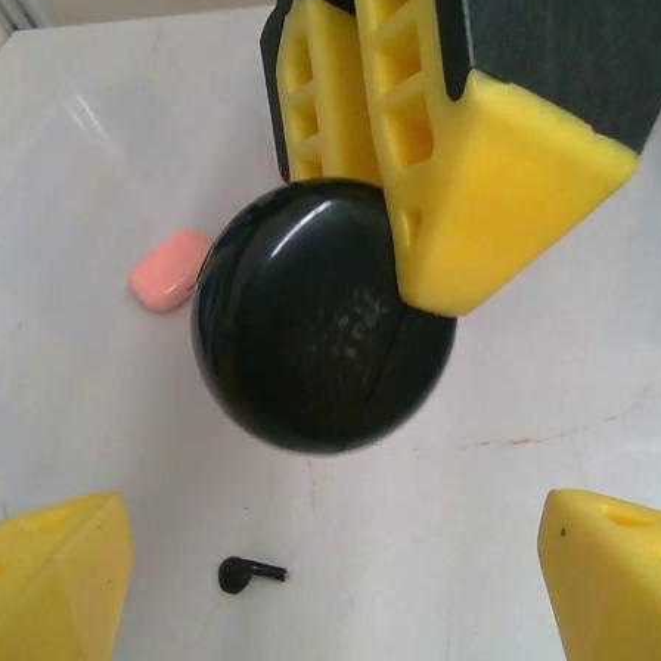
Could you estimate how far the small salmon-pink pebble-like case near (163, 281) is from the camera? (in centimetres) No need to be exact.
About 38 cm
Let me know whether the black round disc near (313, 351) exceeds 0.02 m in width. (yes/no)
Yes
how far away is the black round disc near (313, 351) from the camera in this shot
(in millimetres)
About 94 mm
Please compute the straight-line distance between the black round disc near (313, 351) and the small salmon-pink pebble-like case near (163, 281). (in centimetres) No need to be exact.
About 30 cm
